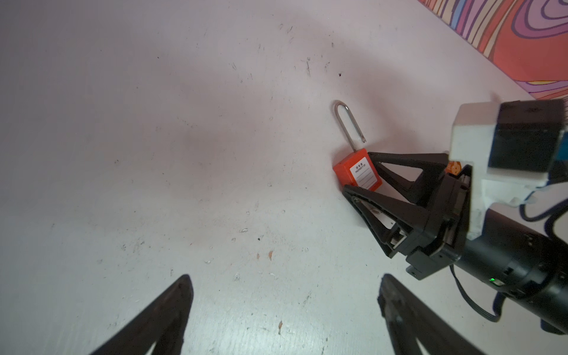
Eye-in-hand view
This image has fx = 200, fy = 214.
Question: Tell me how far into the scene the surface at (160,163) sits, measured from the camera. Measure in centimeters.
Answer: 16.6 cm or so.

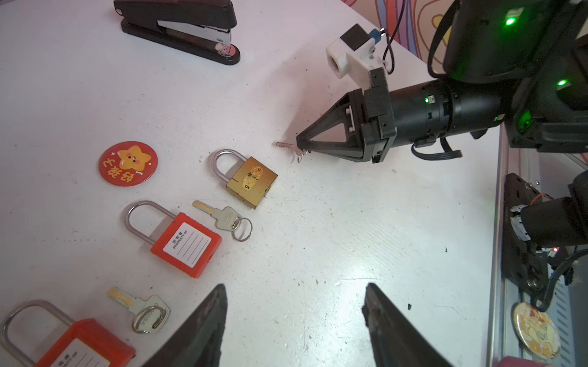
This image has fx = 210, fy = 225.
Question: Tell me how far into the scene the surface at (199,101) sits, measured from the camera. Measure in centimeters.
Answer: 27.0 cm or so.

